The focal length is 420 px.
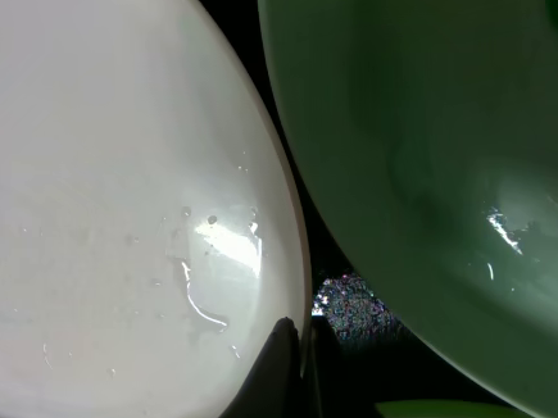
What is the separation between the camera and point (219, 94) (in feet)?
0.306

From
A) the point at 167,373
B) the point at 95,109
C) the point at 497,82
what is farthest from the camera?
the point at 167,373

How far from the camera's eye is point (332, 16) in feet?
0.259

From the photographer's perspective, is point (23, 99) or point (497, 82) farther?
point (23, 99)

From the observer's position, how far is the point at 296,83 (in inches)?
3.22

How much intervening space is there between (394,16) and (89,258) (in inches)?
3.95

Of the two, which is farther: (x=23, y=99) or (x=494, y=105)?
(x=23, y=99)

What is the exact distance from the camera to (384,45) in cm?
8.2

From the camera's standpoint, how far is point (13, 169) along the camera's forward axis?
11.4 cm

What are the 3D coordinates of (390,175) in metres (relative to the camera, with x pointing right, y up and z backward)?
(0.024, 0.007, -0.089)

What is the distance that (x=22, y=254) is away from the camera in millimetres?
124

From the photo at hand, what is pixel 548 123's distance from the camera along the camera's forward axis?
8.1 centimetres

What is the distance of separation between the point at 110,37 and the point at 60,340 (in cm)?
9.4

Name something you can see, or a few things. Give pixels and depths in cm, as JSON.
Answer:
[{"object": "white plate", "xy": [57, 189], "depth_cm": 11.3}, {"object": "mint plate", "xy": [504, 139], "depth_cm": 8.5}]

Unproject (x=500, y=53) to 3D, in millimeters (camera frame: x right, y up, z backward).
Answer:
(44, 31, -79)

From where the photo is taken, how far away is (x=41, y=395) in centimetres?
14.3
